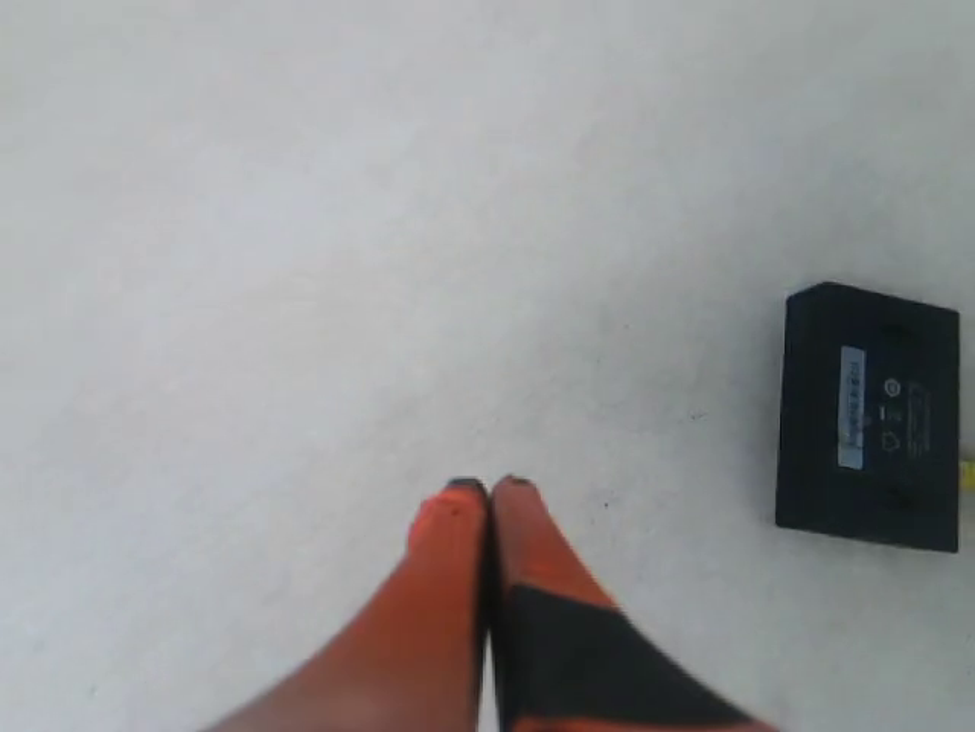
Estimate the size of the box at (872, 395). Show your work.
Actual size: about 8.0 cm
Edges: (866, 540), (877, 293)
Size in the image = sqrt((877 - 866)^2 + (540 - 293)^2) = 247 px
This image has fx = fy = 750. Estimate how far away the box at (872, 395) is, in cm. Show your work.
Depth = focal length * actual size / size in the image = 750 * 8.0 / 247 = 24.3 cm
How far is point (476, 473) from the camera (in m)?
0.24
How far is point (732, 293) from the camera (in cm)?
27.4
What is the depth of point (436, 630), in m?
0.07
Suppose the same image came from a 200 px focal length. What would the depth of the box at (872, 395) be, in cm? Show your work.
Depth = focal length * actual size / size in the image = 200 * 8.0 / 247 = 6.5 cm
